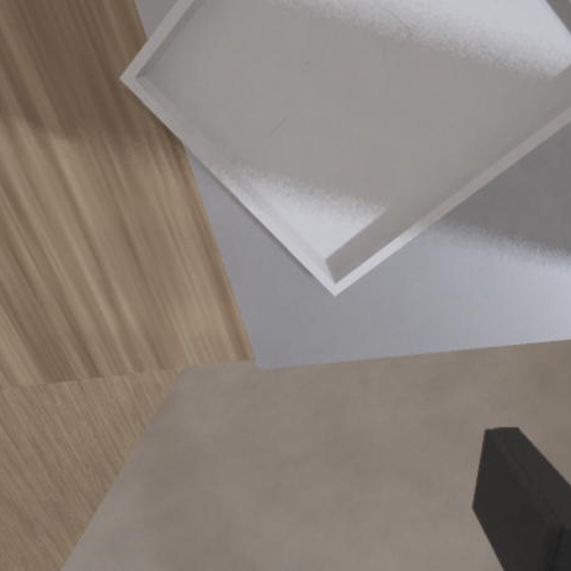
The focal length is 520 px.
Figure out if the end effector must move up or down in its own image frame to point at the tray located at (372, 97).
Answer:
Up
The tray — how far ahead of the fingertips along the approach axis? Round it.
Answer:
13 cm
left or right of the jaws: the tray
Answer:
Right
